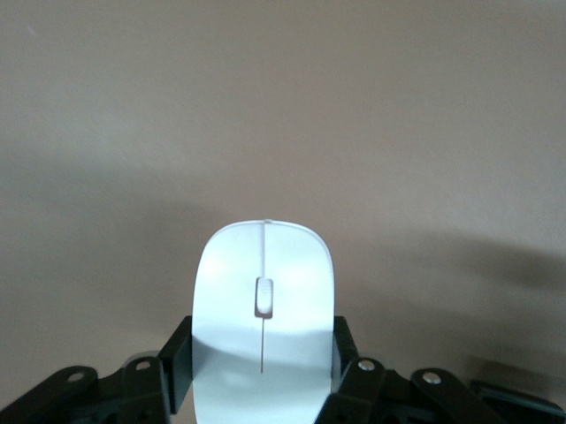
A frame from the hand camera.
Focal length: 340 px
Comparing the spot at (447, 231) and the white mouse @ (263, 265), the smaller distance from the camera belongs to the white mouse @ (263, 265).
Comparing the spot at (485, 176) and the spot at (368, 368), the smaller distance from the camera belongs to the spot at (368, 368).
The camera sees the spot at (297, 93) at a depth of 0.271m.
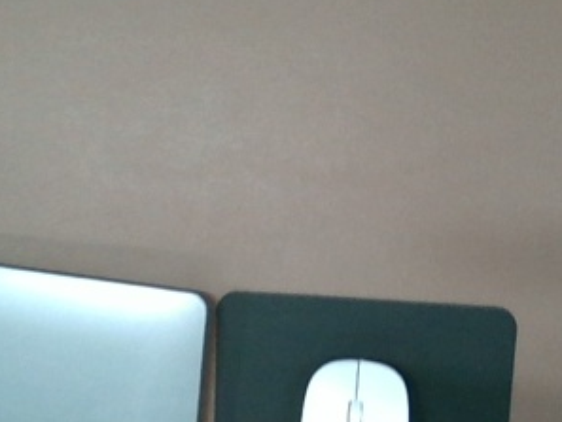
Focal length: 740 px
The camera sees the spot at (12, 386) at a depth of 0.418m.
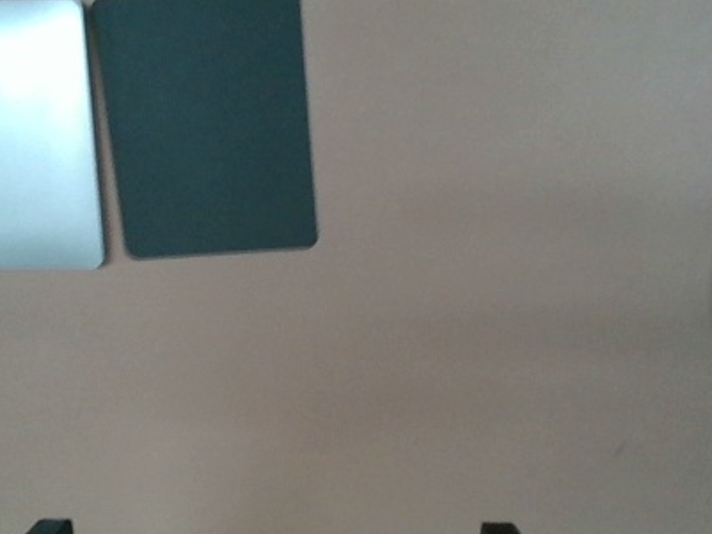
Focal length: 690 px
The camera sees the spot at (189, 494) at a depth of 0.621m.
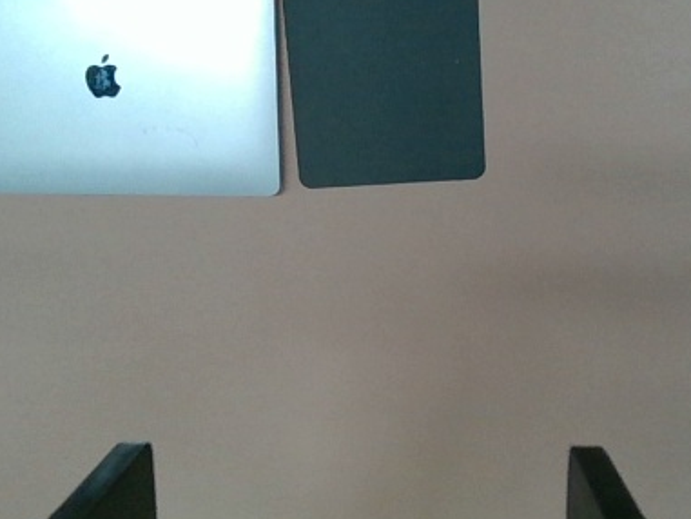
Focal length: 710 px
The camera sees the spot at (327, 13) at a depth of 0.579m.
